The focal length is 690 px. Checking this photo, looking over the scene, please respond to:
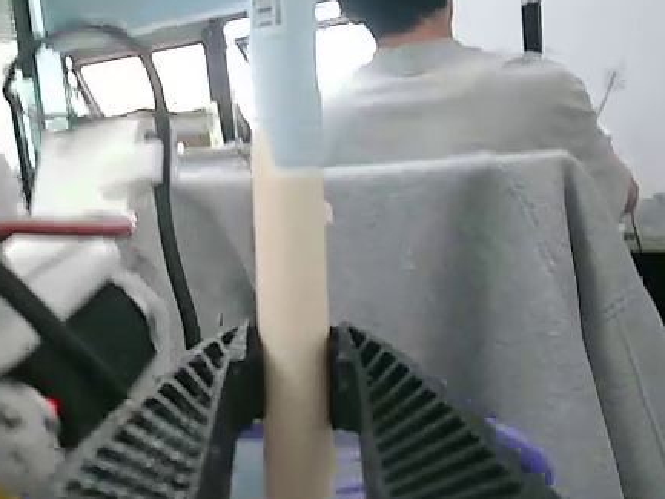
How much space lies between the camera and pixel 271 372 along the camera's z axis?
135 mm

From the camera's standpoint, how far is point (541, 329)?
1.959 ft

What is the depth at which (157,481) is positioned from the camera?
94 millimetres

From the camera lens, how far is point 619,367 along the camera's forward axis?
0.595m

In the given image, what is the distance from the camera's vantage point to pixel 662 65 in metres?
1.639

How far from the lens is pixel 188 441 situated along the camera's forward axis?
10.2cm

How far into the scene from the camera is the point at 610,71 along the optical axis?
1701 mm

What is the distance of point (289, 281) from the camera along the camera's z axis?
0.133 meters
